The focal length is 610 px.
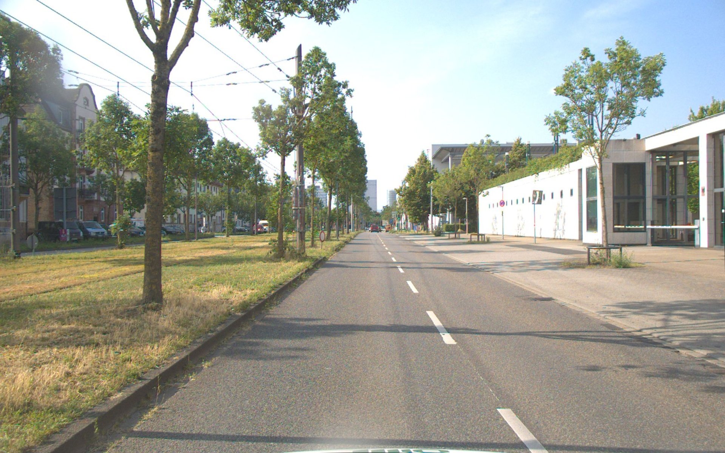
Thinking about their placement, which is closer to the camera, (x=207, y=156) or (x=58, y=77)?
(x=58, y=77)

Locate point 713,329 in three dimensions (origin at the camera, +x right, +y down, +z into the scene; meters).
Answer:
(5.02, 1.48, 8.87)

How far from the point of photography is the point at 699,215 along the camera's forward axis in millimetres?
27750

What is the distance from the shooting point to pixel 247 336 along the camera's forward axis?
8.16 m

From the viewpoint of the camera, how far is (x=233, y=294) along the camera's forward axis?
10.9 metres

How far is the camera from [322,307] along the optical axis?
36.2ft

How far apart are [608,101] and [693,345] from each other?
14698mm

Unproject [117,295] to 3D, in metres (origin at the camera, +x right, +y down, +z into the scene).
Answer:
(-4.45, 1.23, 10.80)

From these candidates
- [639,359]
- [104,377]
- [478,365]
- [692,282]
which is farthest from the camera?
[692,282]

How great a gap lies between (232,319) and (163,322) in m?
1.13

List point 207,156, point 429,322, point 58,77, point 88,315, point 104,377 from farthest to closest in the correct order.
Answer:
point 207,156
point 58,77
point 429,322
point 88,315
point 104,377

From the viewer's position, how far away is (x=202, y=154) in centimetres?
5001

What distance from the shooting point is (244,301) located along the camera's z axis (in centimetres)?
974

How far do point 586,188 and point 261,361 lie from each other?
31.9 metres

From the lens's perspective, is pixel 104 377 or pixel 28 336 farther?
pixel 28 336

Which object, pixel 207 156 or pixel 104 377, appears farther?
pixel 207 156

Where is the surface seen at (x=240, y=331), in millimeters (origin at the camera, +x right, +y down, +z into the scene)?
(-1776, 1438, 8482)

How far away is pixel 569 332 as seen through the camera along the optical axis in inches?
350

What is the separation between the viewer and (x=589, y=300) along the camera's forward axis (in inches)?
482

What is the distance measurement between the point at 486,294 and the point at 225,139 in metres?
51.2

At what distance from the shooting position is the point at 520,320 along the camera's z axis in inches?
387

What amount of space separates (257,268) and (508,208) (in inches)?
2055

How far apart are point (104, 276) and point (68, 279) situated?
106 cm
